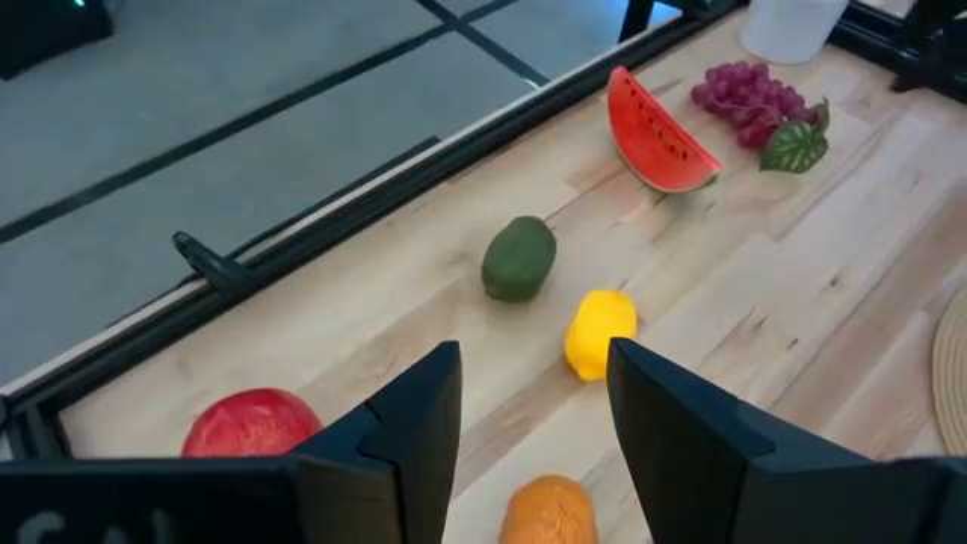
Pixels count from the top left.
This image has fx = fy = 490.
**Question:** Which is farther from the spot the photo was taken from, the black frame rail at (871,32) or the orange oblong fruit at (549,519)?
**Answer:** The black frame rail.

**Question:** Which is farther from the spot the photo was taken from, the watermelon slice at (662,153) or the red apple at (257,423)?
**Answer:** The watermelon slice.

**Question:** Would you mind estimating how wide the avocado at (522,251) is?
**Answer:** About 4.9 centimeters.

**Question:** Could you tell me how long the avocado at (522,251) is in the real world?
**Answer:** About 7.0 centimeters.

